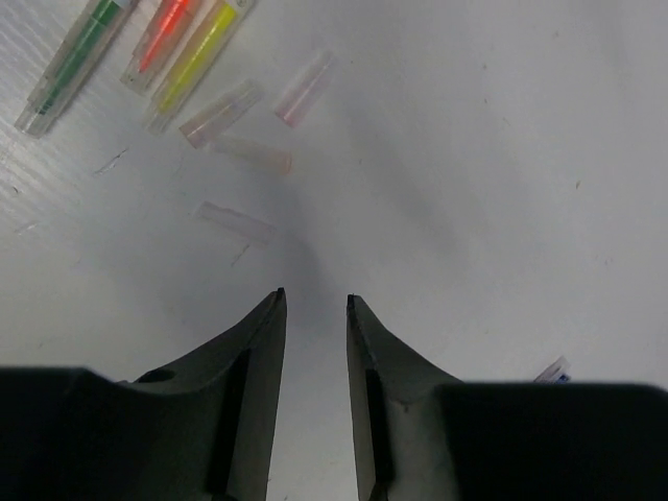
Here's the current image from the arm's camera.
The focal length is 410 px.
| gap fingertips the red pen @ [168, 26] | 11.1 centimeters |
